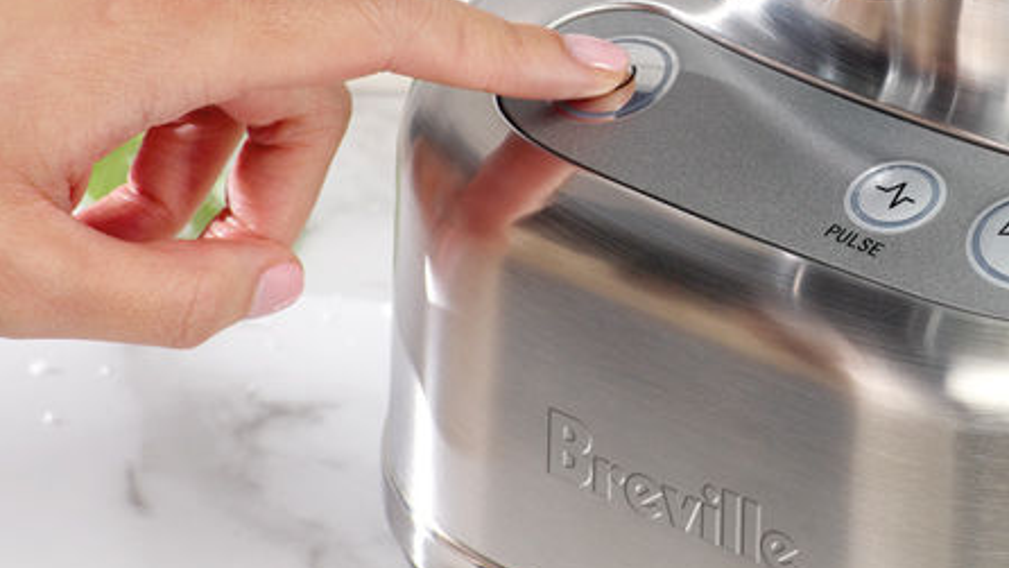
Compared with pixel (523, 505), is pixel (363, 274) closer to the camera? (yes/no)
no
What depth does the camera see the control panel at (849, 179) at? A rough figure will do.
756 mm
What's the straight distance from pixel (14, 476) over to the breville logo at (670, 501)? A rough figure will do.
189 mm
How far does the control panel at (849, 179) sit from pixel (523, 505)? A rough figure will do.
94 mm
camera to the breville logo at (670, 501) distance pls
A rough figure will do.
756 mm
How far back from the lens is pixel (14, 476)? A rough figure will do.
868 mm
